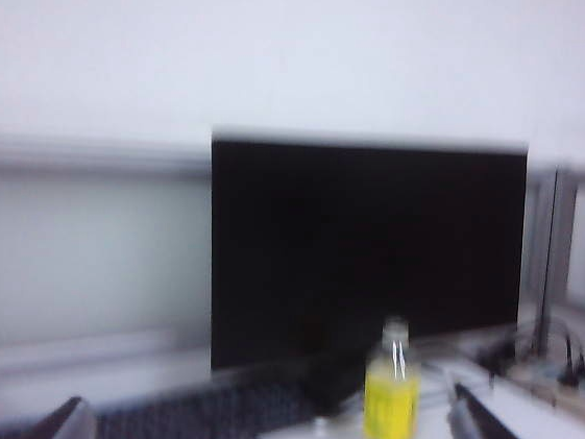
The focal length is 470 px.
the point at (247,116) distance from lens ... 68.8cm
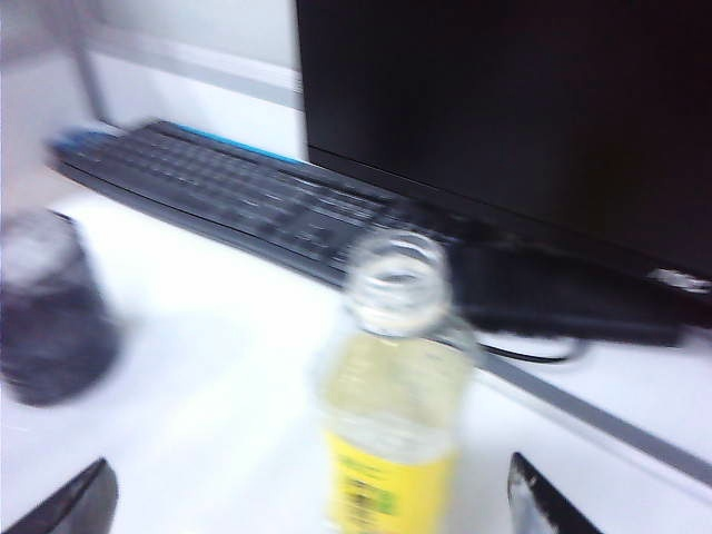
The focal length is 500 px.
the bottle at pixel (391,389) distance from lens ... 17.1cm
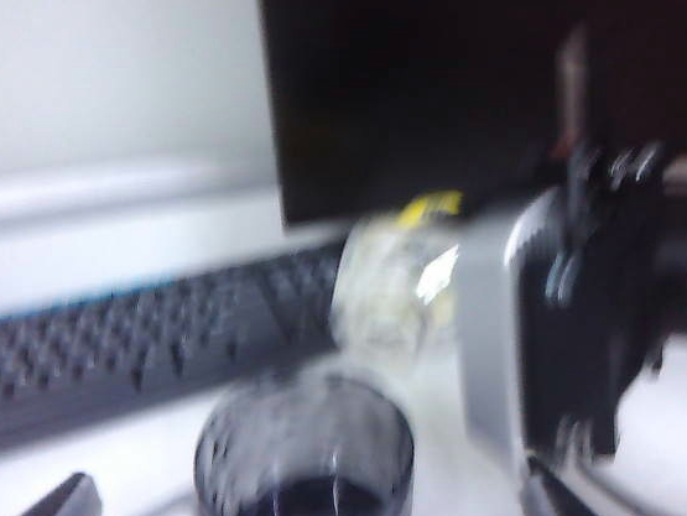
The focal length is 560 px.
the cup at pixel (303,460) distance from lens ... 24.5cm
